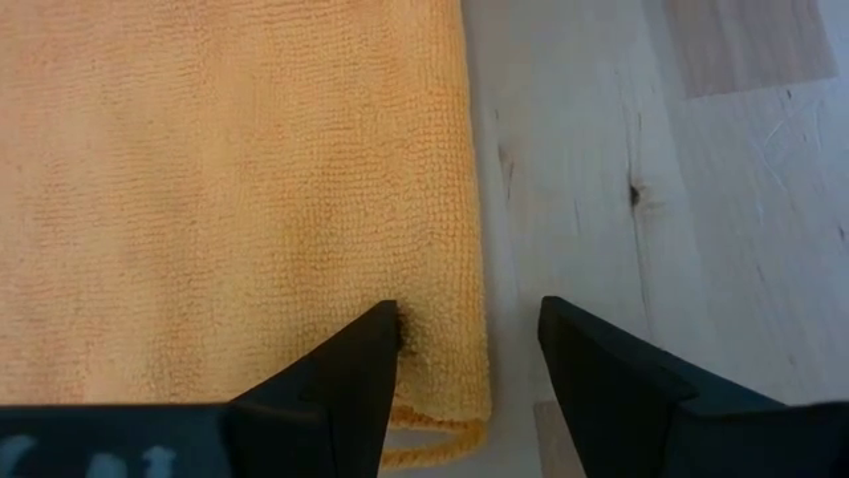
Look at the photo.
how far left right up down to get on the towel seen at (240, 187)
Answer in a sentence.
=> Move 0.059 m left and 0.031 m up.
Give the along-axis distance from the fingertip plane to the towel. Tell me briefly.
=> Roughly 0.013 m.
